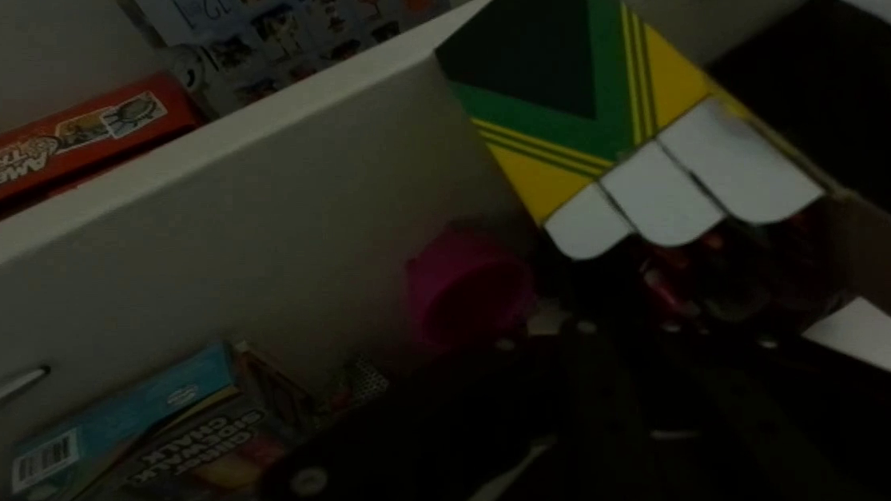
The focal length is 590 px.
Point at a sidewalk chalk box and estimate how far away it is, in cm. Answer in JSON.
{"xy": [136, 436], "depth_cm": 21.6}
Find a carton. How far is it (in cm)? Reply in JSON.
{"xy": [583, 85], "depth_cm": 17.4}
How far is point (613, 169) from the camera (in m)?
0.17
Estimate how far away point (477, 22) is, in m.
0.20
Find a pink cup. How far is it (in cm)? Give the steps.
Pixel: (455, 285)
Endpoints: (406, 305), (527, 263)
Size in pixels = sqrt((527 - 406)^2 + (305 - 263)^2) = 128 px
Actual size: about 5.6 cm
Depth = focal length * actual size / size in pixels = 590 * 5.6 / 128 = 25.8 cm
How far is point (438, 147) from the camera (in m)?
0.23
